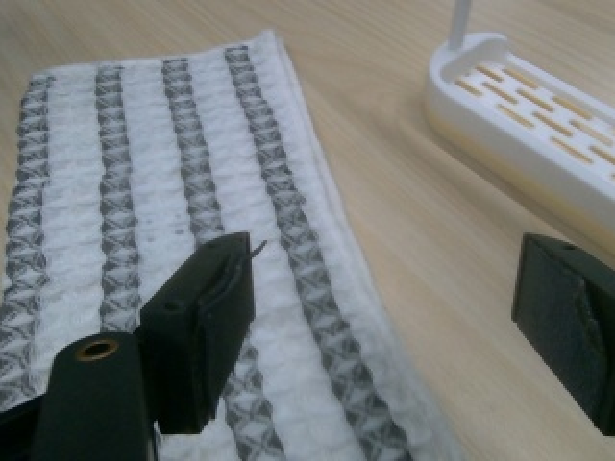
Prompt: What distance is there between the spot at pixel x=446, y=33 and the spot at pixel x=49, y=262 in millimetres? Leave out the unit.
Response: 251

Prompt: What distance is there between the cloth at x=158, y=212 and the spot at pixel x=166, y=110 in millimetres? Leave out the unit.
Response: 69

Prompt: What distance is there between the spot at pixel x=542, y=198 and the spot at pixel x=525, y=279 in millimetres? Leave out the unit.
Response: 105

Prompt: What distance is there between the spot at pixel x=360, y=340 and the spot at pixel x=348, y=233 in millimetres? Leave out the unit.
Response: 48

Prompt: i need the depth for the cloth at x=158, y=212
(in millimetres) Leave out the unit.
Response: 189

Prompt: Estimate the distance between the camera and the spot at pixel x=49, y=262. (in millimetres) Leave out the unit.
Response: 176

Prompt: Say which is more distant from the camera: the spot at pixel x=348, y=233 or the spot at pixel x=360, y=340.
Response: spot at pixel x=348, y=233

